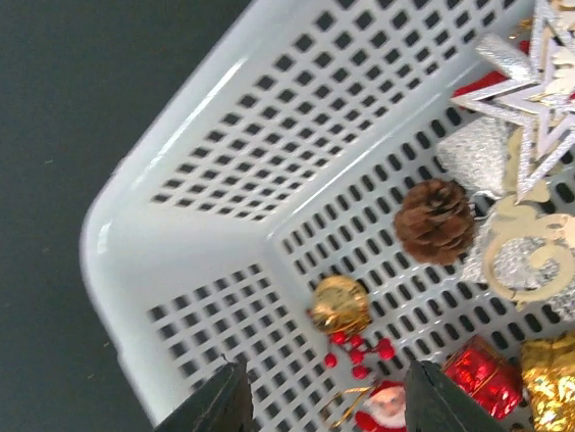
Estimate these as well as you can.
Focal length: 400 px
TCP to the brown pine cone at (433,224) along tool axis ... 10cm
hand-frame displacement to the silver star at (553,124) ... 10cm to the right, 4cm up, 12cm forward
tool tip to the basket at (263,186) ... 14cm
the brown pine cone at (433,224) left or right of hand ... right
